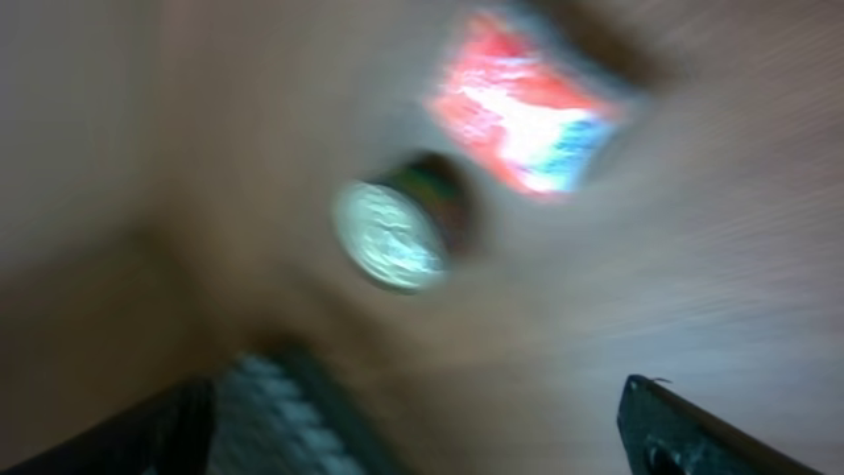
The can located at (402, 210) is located 15 centimetres from the end effector's fingertips.
